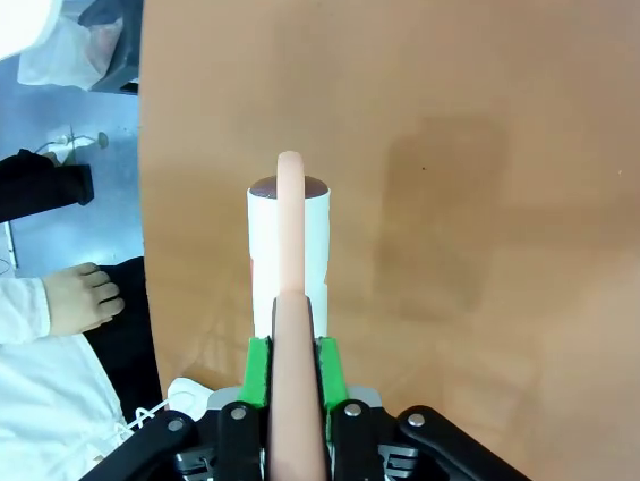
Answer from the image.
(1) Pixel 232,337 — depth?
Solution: 38.7 cm
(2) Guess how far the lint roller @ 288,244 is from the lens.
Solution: 16.0 cm
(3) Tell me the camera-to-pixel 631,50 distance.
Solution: 16.8 cm
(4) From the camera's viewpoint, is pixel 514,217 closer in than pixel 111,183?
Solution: Yes
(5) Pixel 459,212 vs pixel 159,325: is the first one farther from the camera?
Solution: No
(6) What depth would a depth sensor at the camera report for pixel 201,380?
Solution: 43.1 cm
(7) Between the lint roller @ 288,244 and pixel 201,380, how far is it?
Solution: 33.5 cm
